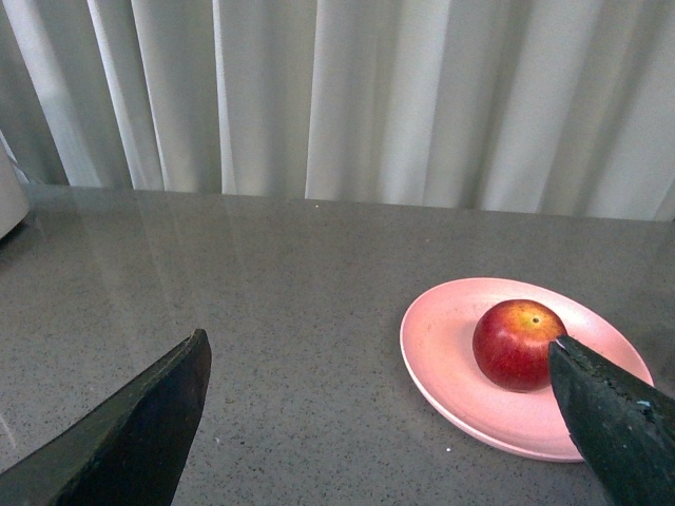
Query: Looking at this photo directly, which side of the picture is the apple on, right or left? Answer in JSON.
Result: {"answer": "right"}
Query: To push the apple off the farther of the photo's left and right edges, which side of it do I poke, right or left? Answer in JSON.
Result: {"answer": "right"}
